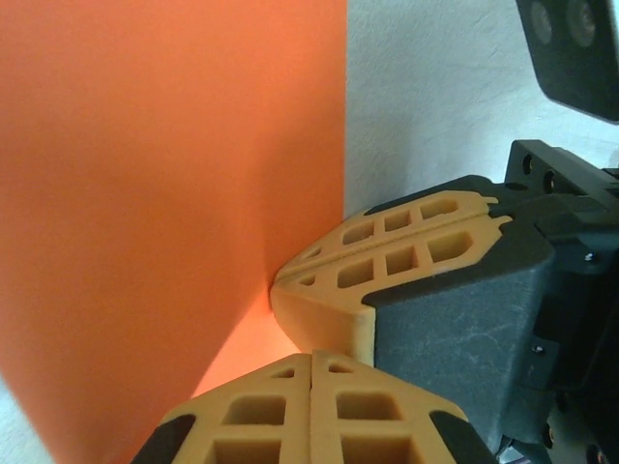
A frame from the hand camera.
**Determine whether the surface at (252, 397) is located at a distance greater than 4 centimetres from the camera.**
yep

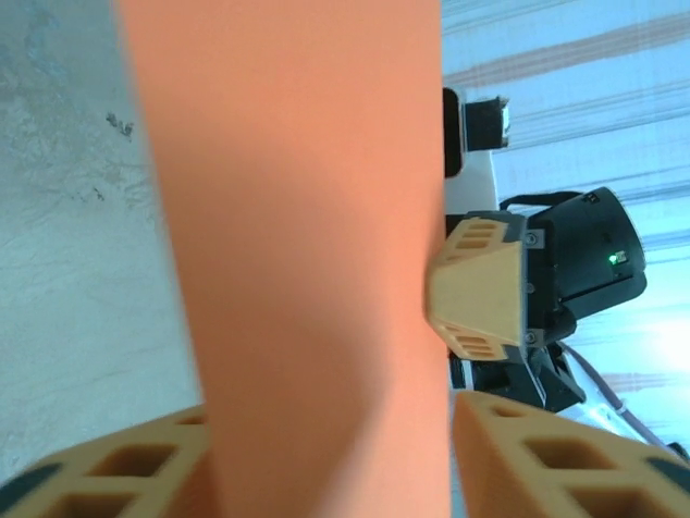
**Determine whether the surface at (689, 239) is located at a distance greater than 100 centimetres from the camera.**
nope

